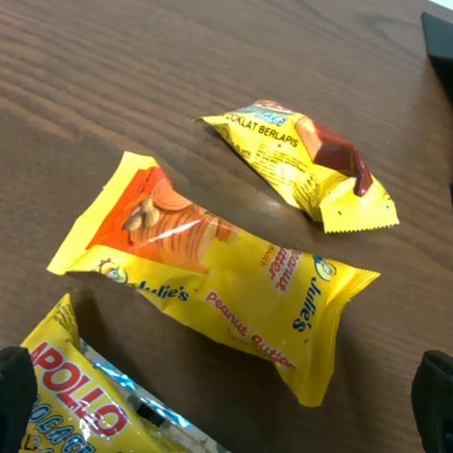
What's the distance from the claw tips to the yellow Apollo packet at pixel (100, 403)? Report lengths in centimeters. Use a full sentence. Answer: The yellow Apollo packet at pixel (100, 403) sits 3.9 centimeters from the gripper's fingertips.
Say how far the tool tip is from the yellow chocolate packet at pixel (300, 149). Report lengths in centimeters. Reply in plain English. Answer: Straight-line range from the fingertips to the yellow chocolate packet at pixel (300, 149): 13.5 centimeters.
